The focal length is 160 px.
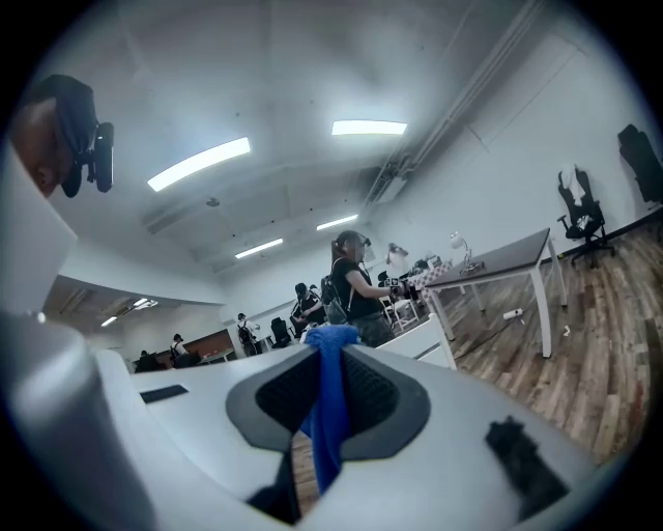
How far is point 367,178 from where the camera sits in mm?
3646

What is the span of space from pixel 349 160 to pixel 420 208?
208.5cm

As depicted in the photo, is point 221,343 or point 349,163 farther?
point 221,343

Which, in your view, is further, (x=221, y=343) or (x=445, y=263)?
(x=221, y=343)

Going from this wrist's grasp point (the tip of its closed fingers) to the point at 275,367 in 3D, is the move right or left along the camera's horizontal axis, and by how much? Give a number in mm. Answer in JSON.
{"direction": "left", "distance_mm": 25}

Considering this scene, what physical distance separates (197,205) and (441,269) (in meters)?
4.601

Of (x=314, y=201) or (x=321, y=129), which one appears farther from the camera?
(x=314, y=201)

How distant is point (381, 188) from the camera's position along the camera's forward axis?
11.482 ft

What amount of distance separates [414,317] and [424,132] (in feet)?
12.069

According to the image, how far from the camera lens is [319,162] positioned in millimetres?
2577

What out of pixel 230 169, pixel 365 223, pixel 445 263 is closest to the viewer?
pixel 230 169

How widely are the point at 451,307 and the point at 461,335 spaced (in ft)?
3.380

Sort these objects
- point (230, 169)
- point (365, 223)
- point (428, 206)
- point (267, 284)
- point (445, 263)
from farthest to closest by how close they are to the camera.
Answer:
point (365, 223), point (267, 284), point (428, 206), point (445, 263), point (230, 169)

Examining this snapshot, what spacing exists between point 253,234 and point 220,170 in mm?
2070

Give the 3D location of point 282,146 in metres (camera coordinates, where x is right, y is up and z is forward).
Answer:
(-0.861, 1.985, 2.124)

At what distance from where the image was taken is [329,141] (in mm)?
2372

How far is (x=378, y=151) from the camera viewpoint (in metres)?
2.848

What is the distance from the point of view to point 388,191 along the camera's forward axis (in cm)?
357.3

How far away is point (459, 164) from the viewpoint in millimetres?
2146

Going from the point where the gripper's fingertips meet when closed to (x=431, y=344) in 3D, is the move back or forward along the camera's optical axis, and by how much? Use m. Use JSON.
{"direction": "forward", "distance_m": 0.417}

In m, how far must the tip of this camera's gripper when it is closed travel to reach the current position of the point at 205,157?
2.041

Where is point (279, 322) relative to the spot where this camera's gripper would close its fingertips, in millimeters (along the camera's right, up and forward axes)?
(-1643, -1589, 4253)

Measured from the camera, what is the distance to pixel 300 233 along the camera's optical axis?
4894 millimetres

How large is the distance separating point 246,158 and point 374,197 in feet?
10.219

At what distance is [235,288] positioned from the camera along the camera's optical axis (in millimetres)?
4307

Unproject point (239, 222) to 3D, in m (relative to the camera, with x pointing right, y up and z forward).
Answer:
(-2.174, 1.024, 3.183)

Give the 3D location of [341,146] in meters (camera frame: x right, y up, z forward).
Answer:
(0.132, 2.321, 2.565)
